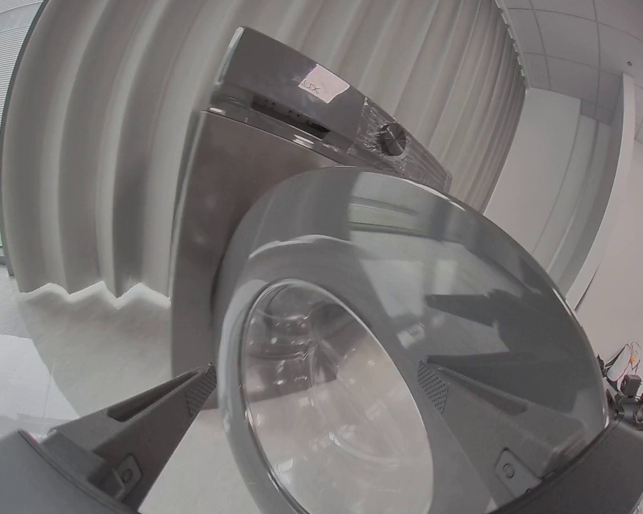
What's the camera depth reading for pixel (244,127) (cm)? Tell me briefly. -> Pixel (244,127) has a depth from the camera of 24 cm.
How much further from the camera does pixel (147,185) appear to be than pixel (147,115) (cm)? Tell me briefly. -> The difference in camera distance, pixel (147,185) minus pixel (147,115), is 11 cm.
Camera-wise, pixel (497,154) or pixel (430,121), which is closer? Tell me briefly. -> From the camera's viewpoint, the closer of pixel (497,154) and pixel (430,121) is pixel (430,121).
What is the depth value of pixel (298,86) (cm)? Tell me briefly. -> The depth of pixel (298,86) is 24 cm.
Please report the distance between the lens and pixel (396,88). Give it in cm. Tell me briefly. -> The estimated depth of pixel (396,88) from the camera is 85 cm.
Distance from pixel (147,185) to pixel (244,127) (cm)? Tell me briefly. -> Measured in 3D, the distance from pixel (244,127) to pixel (147,185) is 62 cm.
